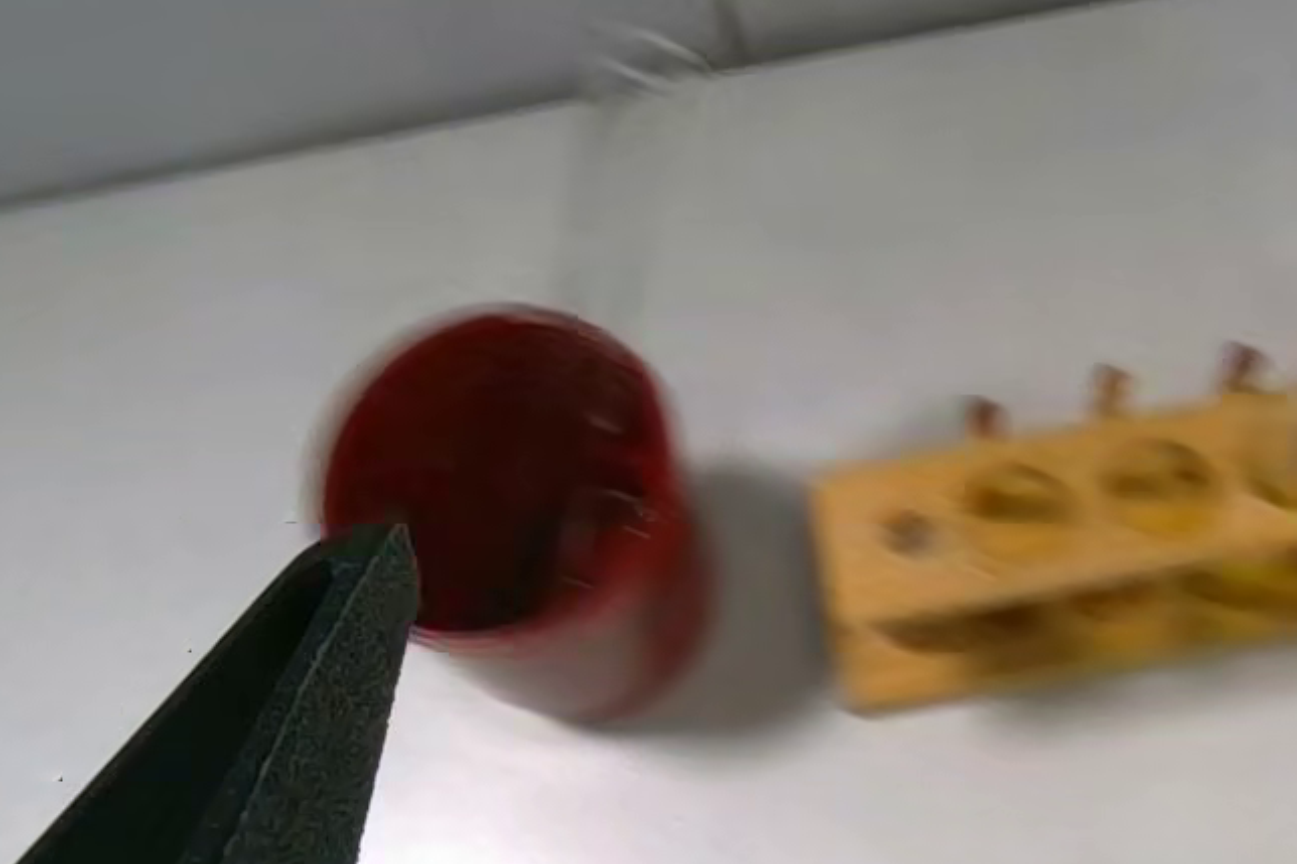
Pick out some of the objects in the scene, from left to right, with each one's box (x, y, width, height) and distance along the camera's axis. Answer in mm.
1. red cup: [320, 306, 389, 415], 347 mm
2. glass test tube: [552, 26, 161, 312], 426 mm

